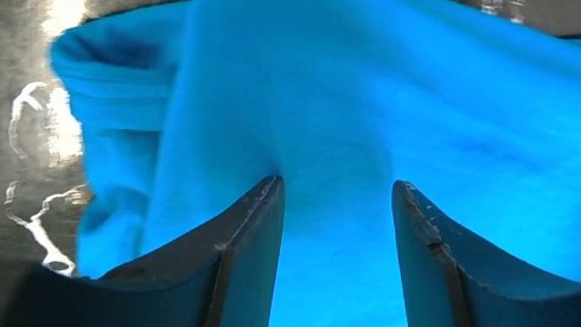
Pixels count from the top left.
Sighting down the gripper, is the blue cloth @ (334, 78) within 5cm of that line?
Yes.
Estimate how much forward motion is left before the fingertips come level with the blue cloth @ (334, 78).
30mm.
